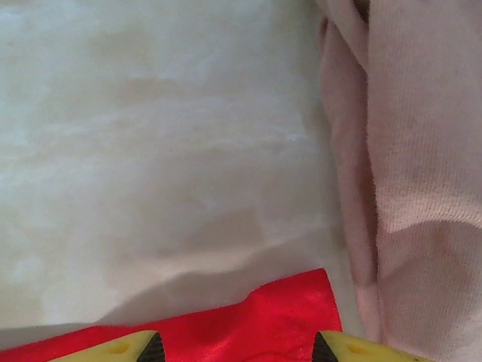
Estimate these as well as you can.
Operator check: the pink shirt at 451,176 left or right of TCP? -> Right
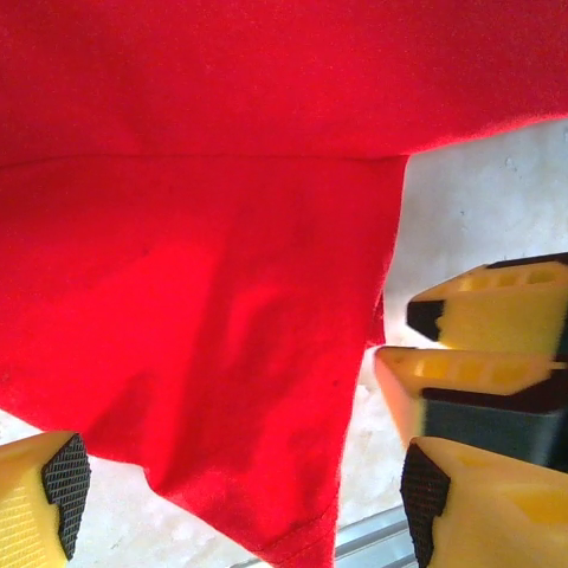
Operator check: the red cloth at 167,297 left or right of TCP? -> Left
